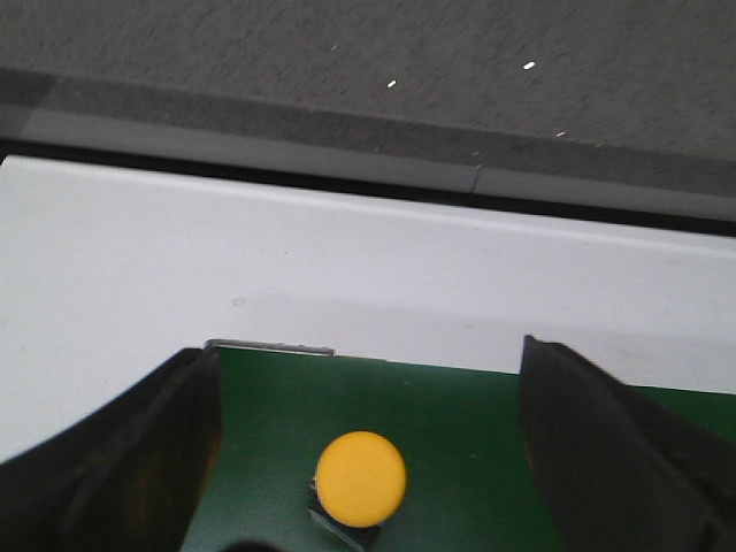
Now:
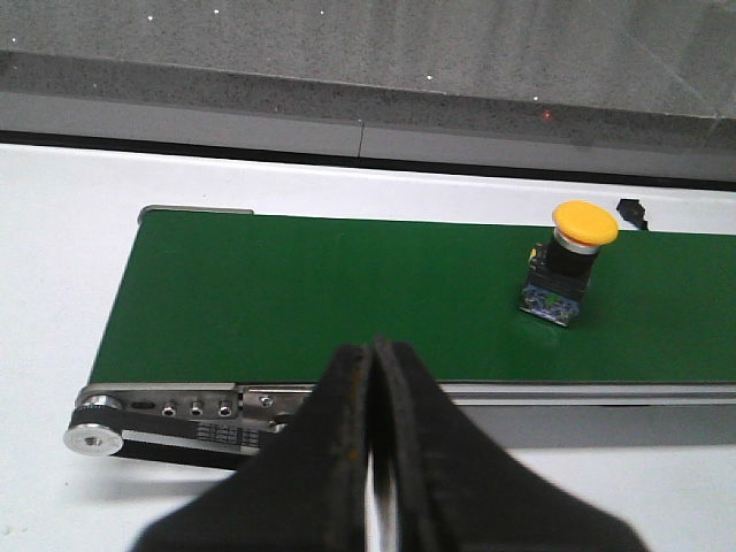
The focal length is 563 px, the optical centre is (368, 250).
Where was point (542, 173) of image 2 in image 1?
[708, 226]
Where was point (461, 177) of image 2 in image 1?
[599, 228]
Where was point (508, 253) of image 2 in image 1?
hidden
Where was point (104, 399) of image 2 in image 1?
out of view
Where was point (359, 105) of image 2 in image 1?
[481, 150]
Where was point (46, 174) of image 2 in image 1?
[118, 213]
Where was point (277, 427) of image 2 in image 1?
out of view
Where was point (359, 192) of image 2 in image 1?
[468, 250]
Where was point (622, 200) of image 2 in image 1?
out of view
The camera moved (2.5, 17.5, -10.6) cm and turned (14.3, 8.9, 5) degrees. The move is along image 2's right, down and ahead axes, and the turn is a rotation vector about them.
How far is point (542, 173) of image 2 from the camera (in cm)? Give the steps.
Match in image 1: (708, 226)
Lens distortion: small
With the camera's turn undone = (708, 226) rotated by (-14.3, -8.9, -5) degrees = (604, 340)
Parallax in y = 340 - 173 = 167 px
Pixels from centre = 340 - 250 = 90 px
Depth = (focal length · move down - pixels from centre · move ahead) / parallax = (563 · 17.5 - 90 · (-10.6)) / 167 = (9852.5 - (-954)) / 167 = 10806.5 / 167 = 64.7 cm
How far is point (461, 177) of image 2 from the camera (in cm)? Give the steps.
Match in image 1: (599, 228)
Lens distortion: small
With the camera's turn undone = (599, 228) rotated by (-14.3, -8.9, -5) degrees = (508, 352)
Parallax in y = 352 - 177 = 175 px
Pixels from centre = 352 - 250 = 102 px
Depth = (focal length · move down - pixels from centre · move ahead) / parallax = (563 · 17.5 - 102 · (-10.6)) / 175 = (9852.5 - (-1081.2)) / 175 = 10933.7 / 175 = 62.5 cm
